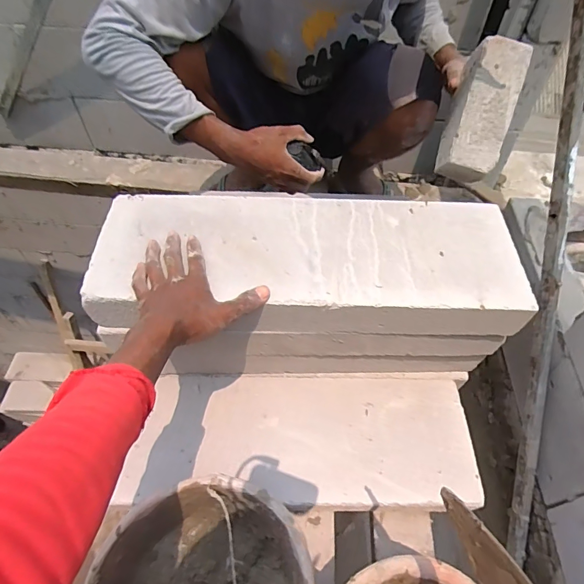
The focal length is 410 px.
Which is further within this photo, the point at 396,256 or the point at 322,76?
the point at 322,76

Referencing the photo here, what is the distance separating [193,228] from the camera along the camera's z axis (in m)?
0.60

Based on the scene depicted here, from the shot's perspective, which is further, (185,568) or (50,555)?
(185,568)

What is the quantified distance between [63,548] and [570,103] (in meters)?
0.84

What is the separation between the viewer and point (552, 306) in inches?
27.19

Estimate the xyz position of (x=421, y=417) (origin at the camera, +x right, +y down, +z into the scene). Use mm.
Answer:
(213, 206, 668)

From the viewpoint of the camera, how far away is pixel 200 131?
642mm

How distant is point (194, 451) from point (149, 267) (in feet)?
0.99

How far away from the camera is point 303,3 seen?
63.9 cm

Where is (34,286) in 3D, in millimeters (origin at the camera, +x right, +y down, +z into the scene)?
(-1409, -30, 2225)

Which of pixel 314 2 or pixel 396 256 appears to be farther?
pixel 314 2

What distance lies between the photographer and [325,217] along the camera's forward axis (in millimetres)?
615

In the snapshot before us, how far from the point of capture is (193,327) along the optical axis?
0.44m

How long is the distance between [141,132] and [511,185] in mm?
1286

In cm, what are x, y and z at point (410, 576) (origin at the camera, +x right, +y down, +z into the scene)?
(14.4, 34.5, 49.2)

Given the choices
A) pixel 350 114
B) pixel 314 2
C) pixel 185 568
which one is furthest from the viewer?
pixel 350 114

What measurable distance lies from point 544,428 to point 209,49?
89.0 cm

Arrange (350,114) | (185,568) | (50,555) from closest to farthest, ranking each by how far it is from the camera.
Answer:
(50,555), (185,568), (350,114)

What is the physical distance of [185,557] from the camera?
56.2 centimetres

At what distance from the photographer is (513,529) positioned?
2.502ft

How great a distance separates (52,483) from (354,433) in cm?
49.0

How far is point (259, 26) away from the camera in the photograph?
0.66 metres

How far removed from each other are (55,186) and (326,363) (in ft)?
3.44
